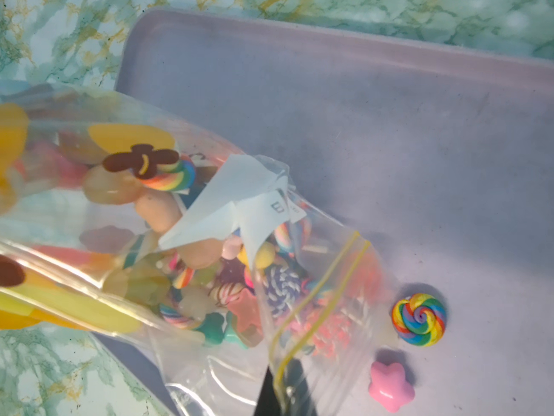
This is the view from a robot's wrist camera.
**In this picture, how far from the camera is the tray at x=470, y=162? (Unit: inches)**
About 5.8 in.

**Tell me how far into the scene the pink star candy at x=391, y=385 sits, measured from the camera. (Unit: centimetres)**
About 15.3 cm.

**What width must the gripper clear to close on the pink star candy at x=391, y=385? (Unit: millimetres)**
About 21 mm.

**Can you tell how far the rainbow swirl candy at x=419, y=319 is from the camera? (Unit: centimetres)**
About 15.0 cm.

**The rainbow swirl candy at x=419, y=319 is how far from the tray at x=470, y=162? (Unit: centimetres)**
About 8.1 cm.

